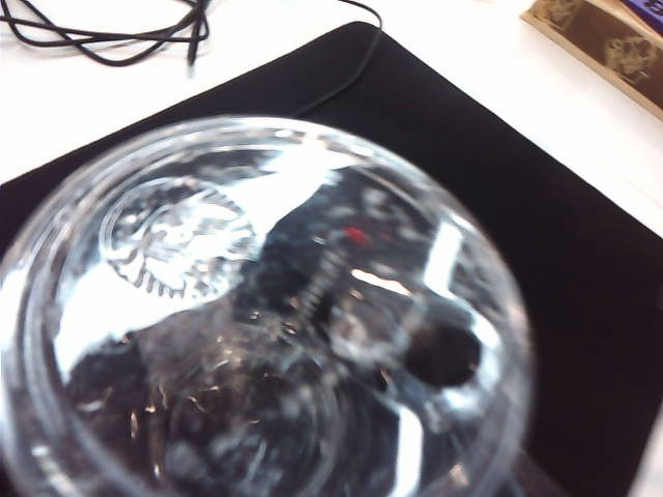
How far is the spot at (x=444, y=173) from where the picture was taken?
about 269 millimetres
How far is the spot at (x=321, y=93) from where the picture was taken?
about 276 millimetres
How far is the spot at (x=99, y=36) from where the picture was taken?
about 253 millimetres
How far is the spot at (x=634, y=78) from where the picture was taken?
about 382 millimetres
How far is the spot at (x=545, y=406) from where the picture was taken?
about 207 millimetres
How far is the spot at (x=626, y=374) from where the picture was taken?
about 229 millimetres
